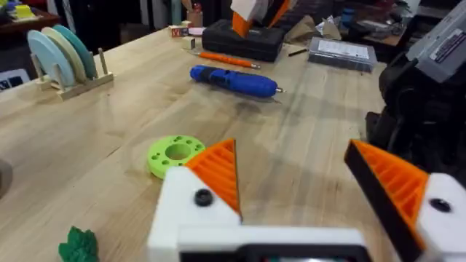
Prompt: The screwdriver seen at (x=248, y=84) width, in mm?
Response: 43 millimeters or so.

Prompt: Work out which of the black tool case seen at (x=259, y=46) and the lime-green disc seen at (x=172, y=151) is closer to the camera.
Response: I'd say the lime-green disc.

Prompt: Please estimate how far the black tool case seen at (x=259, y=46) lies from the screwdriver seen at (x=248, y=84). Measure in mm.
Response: About 237 millimeters apart.

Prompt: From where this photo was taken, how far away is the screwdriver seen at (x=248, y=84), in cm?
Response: 58.2 centimeters, roughly.

